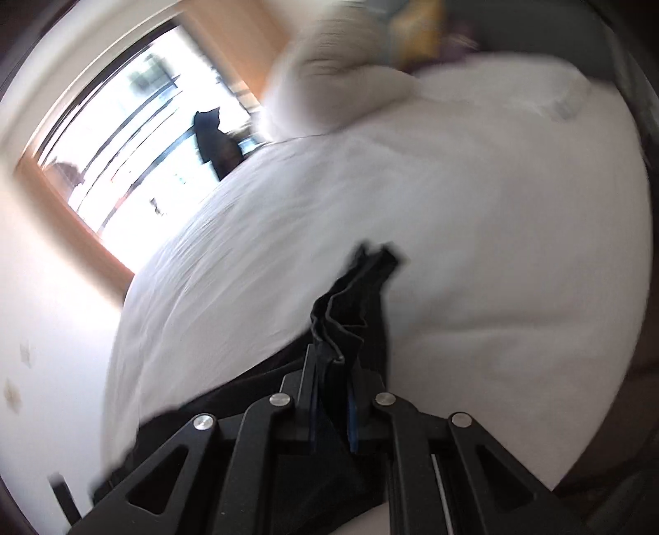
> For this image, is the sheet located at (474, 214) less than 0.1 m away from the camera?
Nope.
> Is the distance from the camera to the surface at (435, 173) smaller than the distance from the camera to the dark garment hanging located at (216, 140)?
Yep.
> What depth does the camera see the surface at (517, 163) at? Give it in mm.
265
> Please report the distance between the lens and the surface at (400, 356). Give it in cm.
20.7
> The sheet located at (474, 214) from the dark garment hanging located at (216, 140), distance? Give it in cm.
208.1
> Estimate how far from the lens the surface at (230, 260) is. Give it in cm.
48.8
